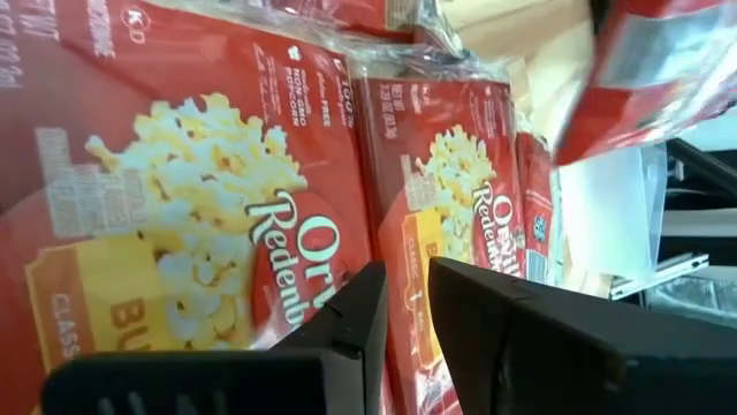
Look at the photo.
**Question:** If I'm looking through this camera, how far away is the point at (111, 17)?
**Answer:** 7.4 cm

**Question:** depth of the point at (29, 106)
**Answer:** 6.5 cm

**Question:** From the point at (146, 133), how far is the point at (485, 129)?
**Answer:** 14.6 cm

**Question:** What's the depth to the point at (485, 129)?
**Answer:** 18.0 cm

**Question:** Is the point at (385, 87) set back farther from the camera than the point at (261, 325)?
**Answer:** Yep

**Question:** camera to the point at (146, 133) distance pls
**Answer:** 7.9 cm

